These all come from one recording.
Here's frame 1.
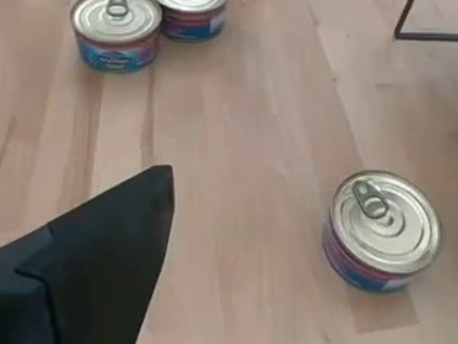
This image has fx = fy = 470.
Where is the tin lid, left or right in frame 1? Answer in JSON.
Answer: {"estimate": "left"}
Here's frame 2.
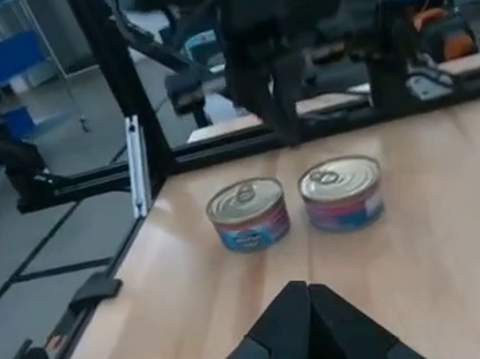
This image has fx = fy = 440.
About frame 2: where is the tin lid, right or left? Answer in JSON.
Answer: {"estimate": "right"}
